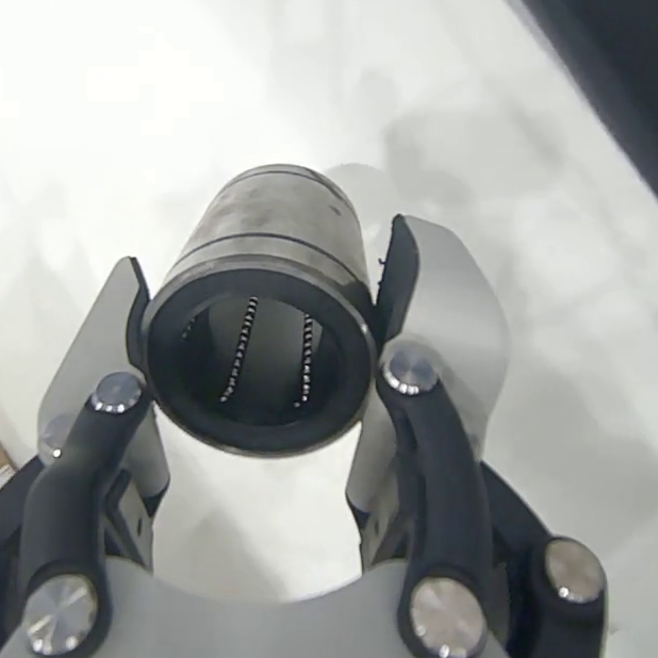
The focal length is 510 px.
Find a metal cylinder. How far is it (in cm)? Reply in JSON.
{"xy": [261, 345], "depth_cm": 11.9}
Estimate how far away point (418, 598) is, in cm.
5.6
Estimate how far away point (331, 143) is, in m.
0.235
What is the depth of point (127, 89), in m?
0.257
